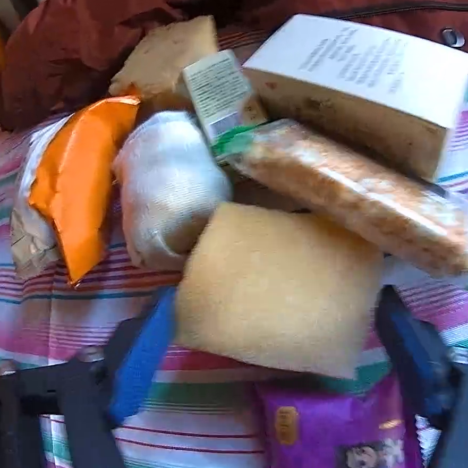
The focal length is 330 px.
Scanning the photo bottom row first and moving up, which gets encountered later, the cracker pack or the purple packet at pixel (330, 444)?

The cracker pack

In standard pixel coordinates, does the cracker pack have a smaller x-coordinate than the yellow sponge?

No

